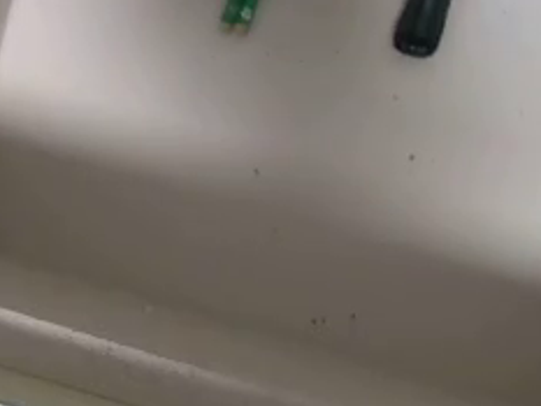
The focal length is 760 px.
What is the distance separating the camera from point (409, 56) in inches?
14.22

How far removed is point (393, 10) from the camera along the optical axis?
0.362 meters

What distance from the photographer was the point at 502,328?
1.177ft

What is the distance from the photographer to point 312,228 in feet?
1.193

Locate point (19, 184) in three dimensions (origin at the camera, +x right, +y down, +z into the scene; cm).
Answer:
(-12.3, -0.9, 36.6)

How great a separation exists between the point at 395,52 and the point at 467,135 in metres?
0.051

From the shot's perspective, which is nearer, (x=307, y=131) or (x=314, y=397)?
(x=314, y=397)

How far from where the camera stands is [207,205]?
1.197ft

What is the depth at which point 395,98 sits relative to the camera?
0.362m

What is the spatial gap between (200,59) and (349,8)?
0.240 feet

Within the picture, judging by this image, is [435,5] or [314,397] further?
[435,5]

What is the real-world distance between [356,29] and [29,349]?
21.6 centimetres

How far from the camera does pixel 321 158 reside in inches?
14.30

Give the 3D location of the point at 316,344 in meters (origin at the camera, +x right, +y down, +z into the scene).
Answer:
(0.022, 0.068, 0.363)

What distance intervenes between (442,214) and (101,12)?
0.189m

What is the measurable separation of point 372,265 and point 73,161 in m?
0.153

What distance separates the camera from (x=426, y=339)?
0.361m

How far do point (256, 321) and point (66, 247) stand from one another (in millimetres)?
100

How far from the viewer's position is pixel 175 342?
0.269m

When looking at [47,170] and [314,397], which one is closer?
[314,397]

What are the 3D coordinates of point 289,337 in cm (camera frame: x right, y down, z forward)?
(0.8, 6.5, 36.3)
